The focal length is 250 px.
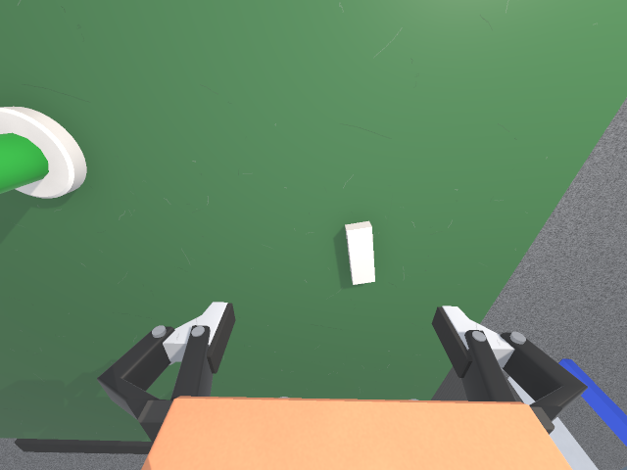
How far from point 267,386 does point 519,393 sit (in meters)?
2.58

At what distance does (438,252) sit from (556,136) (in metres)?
0.18

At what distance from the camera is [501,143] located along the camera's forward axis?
0.28 meters

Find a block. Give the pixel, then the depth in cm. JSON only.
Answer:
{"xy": [361, 252], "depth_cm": 32.3}

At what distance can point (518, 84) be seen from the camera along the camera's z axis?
0.813 feet

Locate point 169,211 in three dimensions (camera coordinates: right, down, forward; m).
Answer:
(-0.176, -0.029, 0.307)

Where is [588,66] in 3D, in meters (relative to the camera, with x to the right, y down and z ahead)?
(0.265, -0.163, 0.241)

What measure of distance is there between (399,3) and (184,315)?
0.47 metres

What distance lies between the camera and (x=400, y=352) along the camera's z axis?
45.7 cm

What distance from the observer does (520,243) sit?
1.124ft

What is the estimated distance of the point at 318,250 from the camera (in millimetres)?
341

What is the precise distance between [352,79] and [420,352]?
0.45 metres

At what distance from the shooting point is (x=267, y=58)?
9.16 inches

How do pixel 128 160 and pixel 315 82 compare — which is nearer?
pixel 315 82

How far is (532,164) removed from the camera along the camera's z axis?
28.9cm

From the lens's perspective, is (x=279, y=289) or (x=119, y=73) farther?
(x=279, y=289)

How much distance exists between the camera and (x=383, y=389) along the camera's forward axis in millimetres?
516

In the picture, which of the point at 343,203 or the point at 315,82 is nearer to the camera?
the point at 315,82
